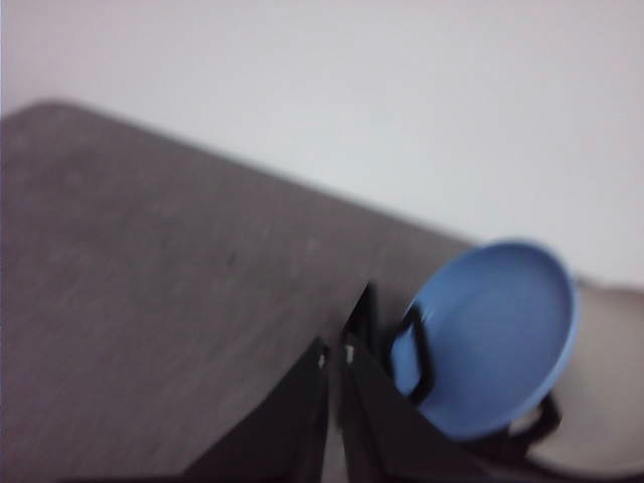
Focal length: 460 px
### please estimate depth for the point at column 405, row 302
About 600 millimetres.

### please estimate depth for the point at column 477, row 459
About 426 millimetres.

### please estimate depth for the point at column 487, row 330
About 430 millimetres.

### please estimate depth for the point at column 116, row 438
About 331 millimetres.

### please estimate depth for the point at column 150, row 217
About 554 millimetres.

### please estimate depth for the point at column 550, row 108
About 705 millimetres.

